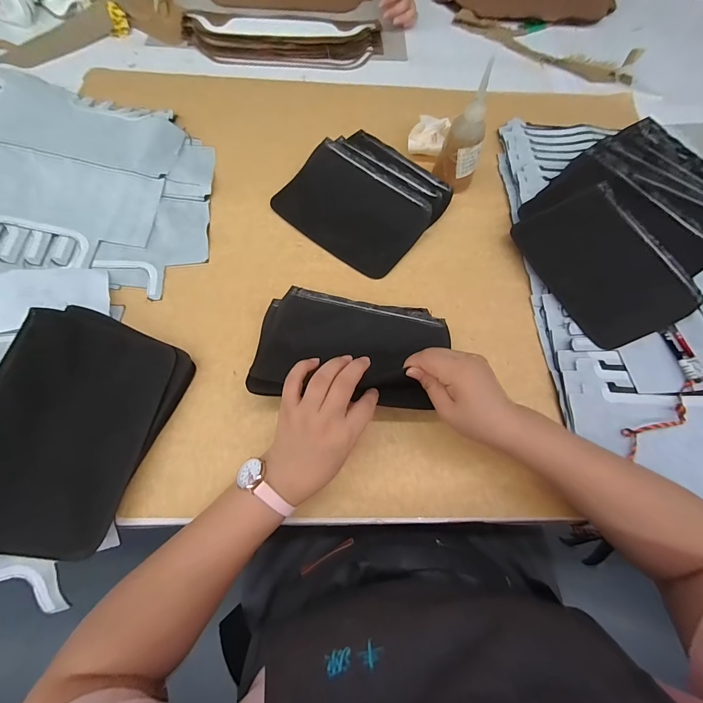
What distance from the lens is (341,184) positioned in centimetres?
51.4

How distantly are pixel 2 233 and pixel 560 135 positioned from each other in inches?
35.60

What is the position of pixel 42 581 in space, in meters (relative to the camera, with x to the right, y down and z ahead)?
(-0.301, 0.223, 0.323)

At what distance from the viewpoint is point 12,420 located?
0.301m

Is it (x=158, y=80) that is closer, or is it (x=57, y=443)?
(x=57, y=443)

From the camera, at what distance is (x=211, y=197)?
20.48 inches

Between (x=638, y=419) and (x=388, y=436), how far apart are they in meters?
0.289

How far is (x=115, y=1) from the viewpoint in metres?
0.697

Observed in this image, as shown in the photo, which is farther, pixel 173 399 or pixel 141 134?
pixel 141 134

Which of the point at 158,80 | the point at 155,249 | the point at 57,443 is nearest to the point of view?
the point at 57,443

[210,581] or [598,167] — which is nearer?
[210,581]

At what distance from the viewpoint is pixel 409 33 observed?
0.750 metres

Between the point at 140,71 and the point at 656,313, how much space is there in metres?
0.981

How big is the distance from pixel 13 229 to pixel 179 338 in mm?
265

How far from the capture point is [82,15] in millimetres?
684

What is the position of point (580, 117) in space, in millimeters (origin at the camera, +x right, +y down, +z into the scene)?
(452, -463, 656)

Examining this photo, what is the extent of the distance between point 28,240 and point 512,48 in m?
0.997

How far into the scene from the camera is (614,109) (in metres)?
0.648

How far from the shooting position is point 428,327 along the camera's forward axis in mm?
424

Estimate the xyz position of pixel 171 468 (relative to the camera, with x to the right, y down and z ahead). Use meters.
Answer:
(-0.198, 0.129, 0.365)

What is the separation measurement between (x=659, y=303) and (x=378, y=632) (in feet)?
1.667

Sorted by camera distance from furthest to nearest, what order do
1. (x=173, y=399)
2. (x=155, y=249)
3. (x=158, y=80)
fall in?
(x=158, y=80), (x=155, y=249), (x=173, y=399)

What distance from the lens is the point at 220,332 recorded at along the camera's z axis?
43.2 centimetres
